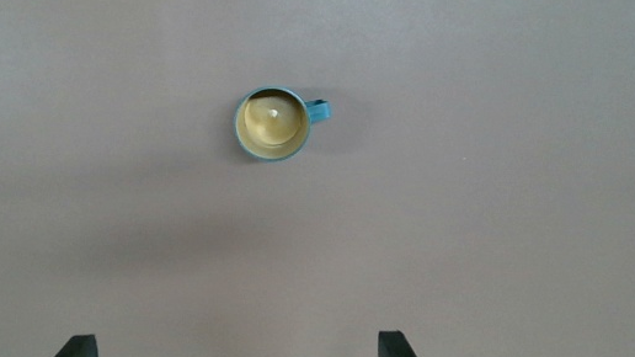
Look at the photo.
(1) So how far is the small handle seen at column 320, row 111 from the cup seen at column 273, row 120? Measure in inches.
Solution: 2.4 in
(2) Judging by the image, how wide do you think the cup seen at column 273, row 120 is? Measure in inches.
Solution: 3.6 in
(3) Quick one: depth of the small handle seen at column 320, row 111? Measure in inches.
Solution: 22.6 in
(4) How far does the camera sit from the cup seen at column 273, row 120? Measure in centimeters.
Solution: 59.5 cm
